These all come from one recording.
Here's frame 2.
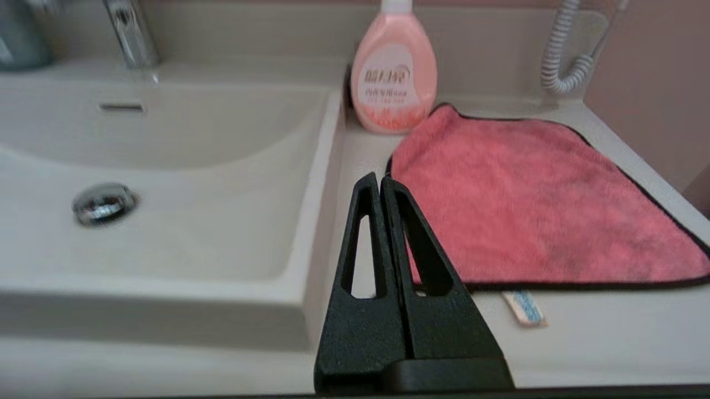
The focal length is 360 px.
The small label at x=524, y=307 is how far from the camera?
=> 27.0 cm
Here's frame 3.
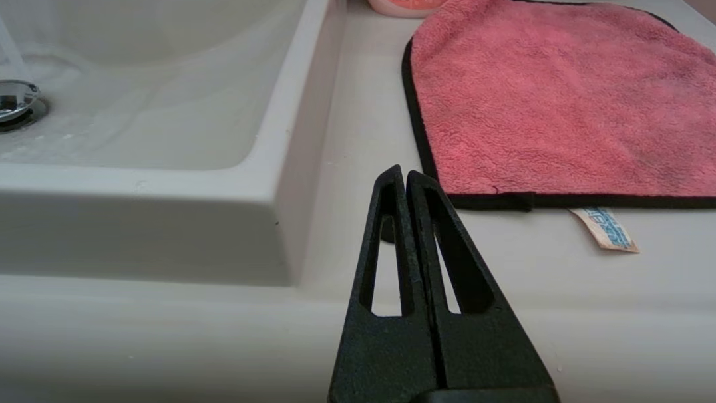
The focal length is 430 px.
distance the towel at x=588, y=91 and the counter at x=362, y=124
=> 17.3 cm
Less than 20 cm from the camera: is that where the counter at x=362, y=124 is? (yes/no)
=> no
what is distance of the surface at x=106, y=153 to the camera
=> 33.4 cm
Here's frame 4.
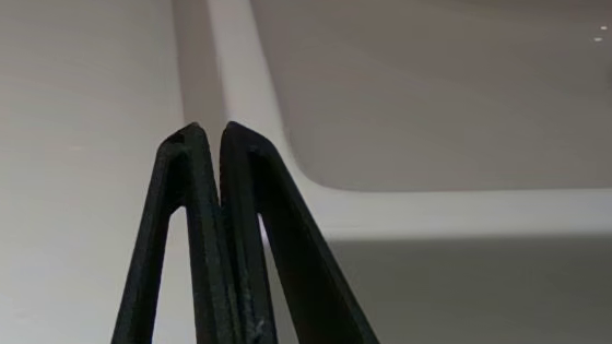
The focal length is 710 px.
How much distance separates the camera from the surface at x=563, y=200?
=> 17.4 cm
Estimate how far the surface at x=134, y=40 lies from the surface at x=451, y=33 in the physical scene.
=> 23.4 cm
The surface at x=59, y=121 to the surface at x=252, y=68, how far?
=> 12.3 cm
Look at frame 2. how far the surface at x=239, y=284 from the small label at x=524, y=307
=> 20.8 cm
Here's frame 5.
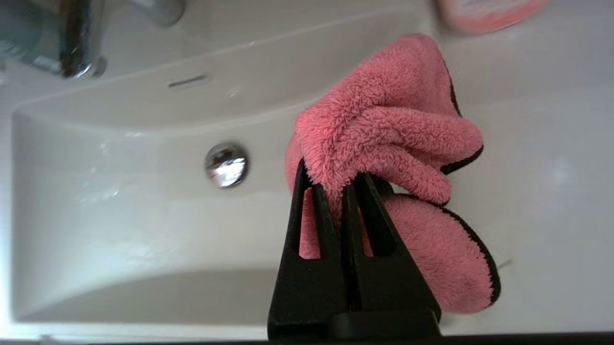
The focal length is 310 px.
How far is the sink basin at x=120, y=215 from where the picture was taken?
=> 52.4 cm
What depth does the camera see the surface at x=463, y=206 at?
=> 32.9 cm
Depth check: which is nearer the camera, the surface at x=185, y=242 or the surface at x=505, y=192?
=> the surface at x=505, y=192
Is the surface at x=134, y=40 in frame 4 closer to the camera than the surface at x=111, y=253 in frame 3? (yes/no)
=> no
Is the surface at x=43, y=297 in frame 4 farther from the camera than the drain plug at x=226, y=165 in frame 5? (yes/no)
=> no
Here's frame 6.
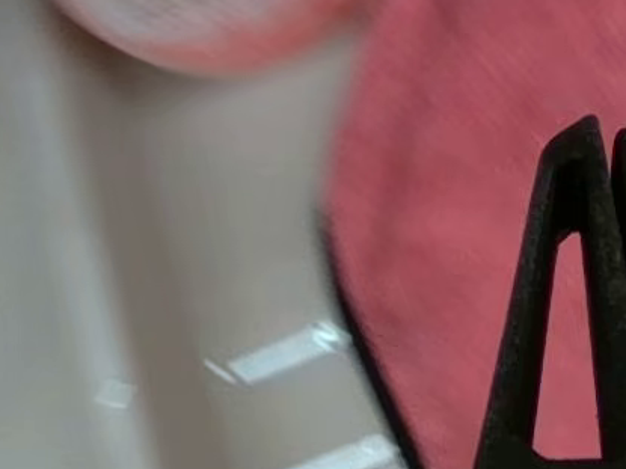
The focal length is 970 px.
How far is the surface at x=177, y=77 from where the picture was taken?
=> 39.6 cm
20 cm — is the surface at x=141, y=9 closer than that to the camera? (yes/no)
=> no
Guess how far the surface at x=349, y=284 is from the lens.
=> 35.4 cm
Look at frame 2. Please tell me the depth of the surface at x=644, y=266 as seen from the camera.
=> 30.0 cm
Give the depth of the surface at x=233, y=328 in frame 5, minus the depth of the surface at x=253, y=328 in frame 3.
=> 15.9 cm
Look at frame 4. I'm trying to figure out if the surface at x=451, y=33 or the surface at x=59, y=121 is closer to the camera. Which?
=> the surface at x=59, y=121
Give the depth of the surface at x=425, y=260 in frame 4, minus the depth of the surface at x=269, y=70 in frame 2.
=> -32.9 cm
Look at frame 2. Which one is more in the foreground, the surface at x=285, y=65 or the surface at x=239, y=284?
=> the surface at x=239, y=284
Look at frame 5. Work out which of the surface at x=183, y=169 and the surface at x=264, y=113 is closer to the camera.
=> the surface at x=264, y=113
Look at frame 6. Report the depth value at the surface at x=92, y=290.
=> 33.9 cm
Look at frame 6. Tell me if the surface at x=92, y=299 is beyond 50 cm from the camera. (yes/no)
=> no
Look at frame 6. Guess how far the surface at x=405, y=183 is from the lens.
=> 35.5 cm
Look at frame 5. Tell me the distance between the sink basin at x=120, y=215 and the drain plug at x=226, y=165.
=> 20.9 cm
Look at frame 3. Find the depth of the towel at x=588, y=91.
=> 31.0 cm
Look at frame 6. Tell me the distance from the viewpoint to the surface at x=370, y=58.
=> 36.4 cm
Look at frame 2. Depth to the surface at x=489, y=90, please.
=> 52.8 cm
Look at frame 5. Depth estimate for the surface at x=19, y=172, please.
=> 46.4 cm
